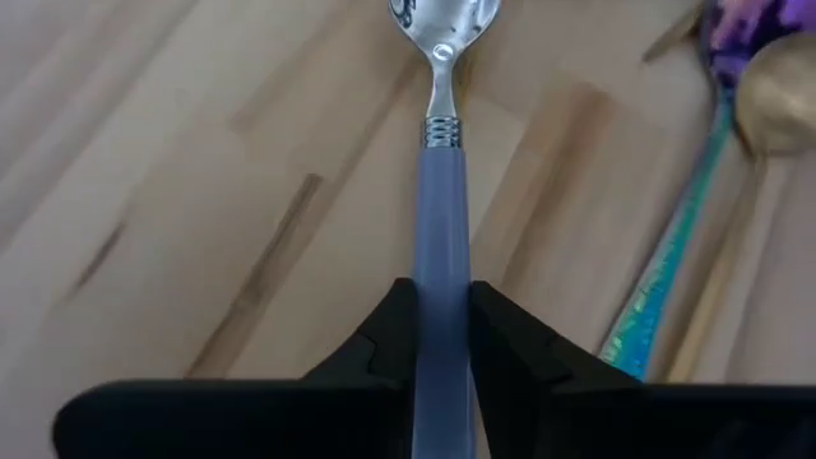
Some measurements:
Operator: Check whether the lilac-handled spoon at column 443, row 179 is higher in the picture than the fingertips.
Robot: Yes.
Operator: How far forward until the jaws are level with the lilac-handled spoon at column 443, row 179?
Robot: 2.0 centimeters.
